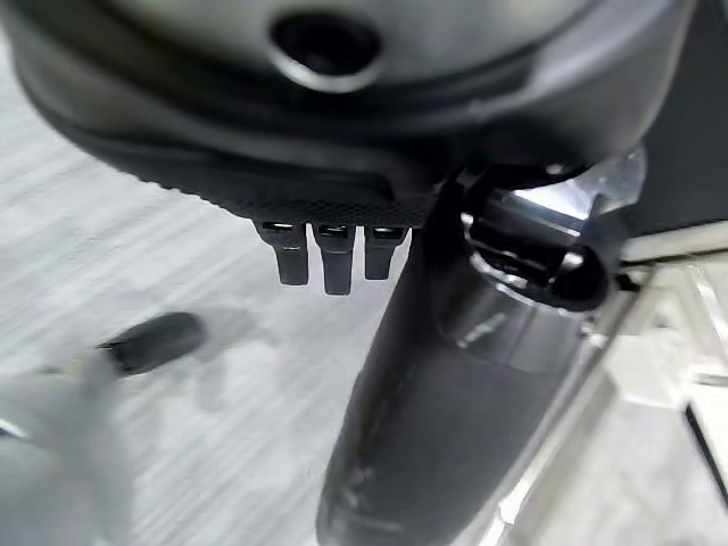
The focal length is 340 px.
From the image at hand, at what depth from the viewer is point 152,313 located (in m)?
0.55

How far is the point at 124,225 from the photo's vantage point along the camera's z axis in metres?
0.55

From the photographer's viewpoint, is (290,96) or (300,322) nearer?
(290,96)

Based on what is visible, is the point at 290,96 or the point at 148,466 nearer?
the point at 290,96

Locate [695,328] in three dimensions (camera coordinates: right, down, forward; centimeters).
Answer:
(87.4, 11.7, 96.5)

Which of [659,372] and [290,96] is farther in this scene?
[659,372]

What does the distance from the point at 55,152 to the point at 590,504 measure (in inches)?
56.93

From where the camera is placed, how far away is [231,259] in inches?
23.98

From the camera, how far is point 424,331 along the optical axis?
6.2 centimetres

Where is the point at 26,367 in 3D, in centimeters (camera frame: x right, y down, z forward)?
(-50.6, 11.6, 48.4)

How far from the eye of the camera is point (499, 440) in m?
0.07

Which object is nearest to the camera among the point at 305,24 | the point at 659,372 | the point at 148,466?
the point at 305,24

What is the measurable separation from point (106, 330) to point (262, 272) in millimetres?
245

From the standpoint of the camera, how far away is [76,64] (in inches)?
1.84

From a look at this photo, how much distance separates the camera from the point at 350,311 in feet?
2.31

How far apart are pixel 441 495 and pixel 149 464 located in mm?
642

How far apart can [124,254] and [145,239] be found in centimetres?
3.7

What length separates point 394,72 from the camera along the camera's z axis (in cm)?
4.4

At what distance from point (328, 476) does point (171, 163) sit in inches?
3.23

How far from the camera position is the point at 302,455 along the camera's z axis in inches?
25.31

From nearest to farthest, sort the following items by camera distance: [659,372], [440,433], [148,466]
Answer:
[440,433] → [148,466] → [659,372]

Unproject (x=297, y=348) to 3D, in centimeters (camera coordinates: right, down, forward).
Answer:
(-16.0, 11.8, 65.1)
